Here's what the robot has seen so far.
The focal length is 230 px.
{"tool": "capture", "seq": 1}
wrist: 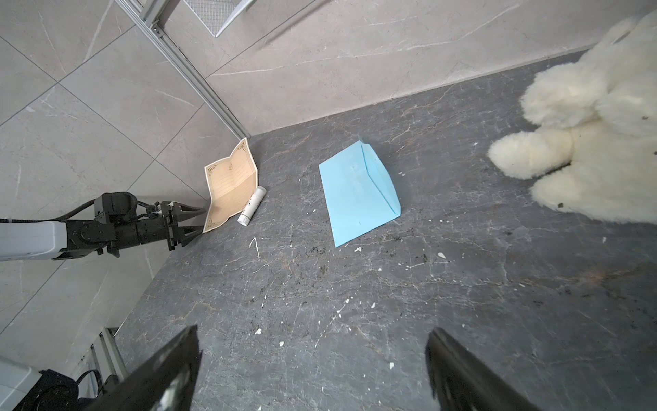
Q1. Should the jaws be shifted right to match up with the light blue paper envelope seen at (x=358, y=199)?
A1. yes

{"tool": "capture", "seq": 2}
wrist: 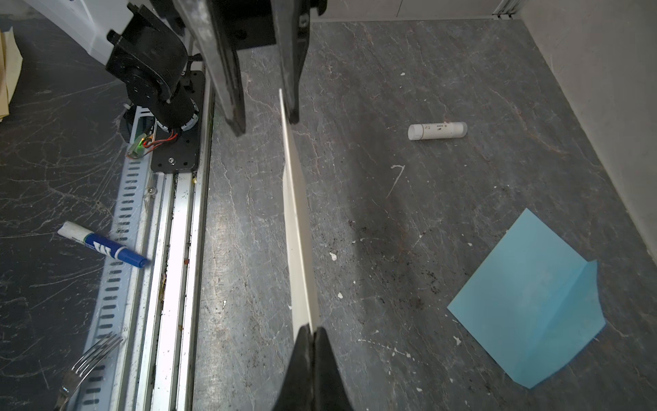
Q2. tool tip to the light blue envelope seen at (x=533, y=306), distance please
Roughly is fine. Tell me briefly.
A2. The gap is 41 cm.

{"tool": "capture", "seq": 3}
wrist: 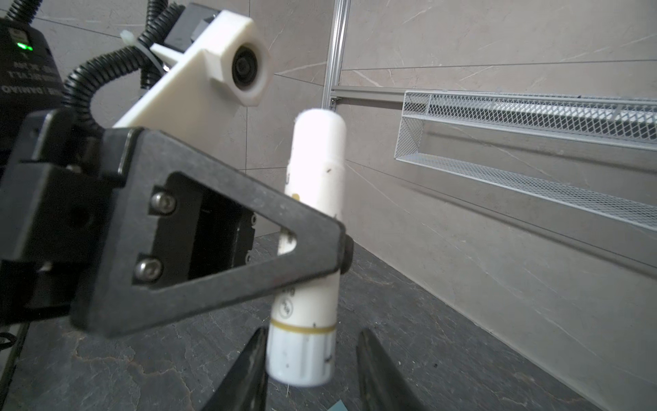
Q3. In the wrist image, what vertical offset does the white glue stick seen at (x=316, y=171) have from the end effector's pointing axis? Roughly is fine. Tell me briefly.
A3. Approximately 6 cm up.

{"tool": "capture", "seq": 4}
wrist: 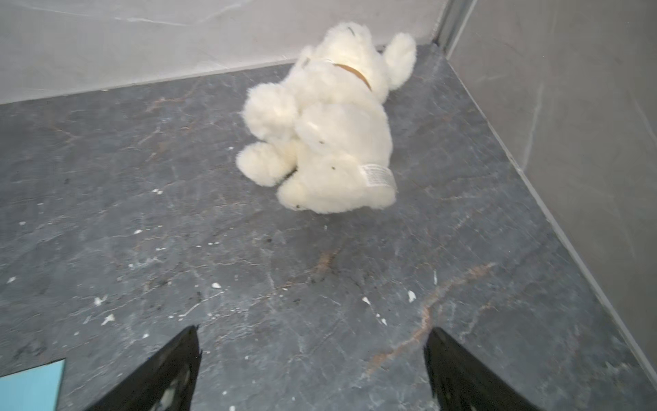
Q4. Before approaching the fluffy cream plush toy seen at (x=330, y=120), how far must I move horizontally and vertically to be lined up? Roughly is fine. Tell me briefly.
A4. 2 cm to the right and 6 cm up, roughly.

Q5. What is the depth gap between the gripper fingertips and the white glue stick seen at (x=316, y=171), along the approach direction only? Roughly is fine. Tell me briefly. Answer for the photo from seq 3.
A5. Roughly 2 cm ahead of the tips.

